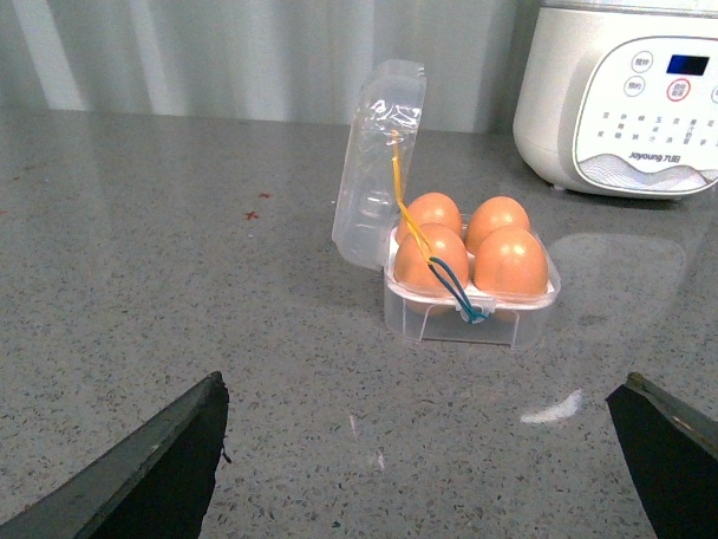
If the gripper shifted slightly left, as seen from its camera, would its distance to the egg @ (500, 212) become larger or smaller? Answer: larger
When laying out callouts, which side of the egg @ (500, 212), left or right, is farther from the gripper? Answer: right
